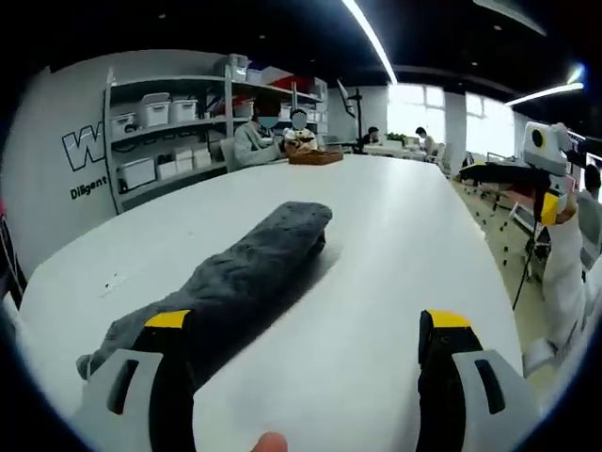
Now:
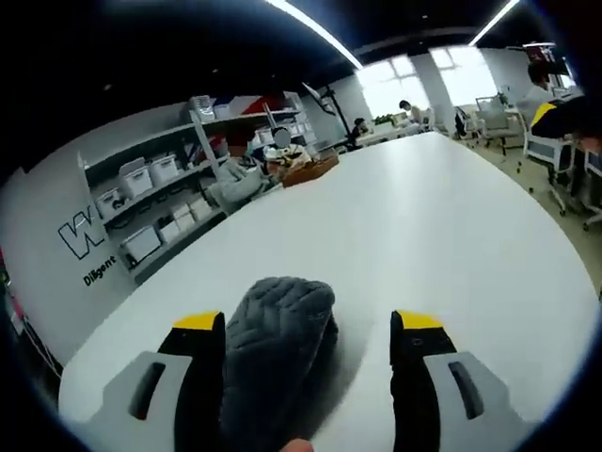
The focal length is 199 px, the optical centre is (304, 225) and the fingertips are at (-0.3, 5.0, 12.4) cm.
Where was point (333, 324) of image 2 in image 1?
[323, 237]
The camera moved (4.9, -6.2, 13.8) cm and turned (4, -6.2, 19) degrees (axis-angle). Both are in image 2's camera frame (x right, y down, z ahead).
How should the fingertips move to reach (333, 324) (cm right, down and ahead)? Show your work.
Match in image 1: (323, 237)
Lens distortion: too large to triangulate
Depth by eye ≈ 15.6 cm
Right of the camera ≈ 2.5 cm
Down from the camera ≈ 8.5 cm
Offset = (right, down, depth) − fingertips = (2.5, 8.5, 15.6) − (-0.3, 5.0, 12.4) = (2.8, 3.5, 3.2) cm
Would closing now pinch that exact spot? no
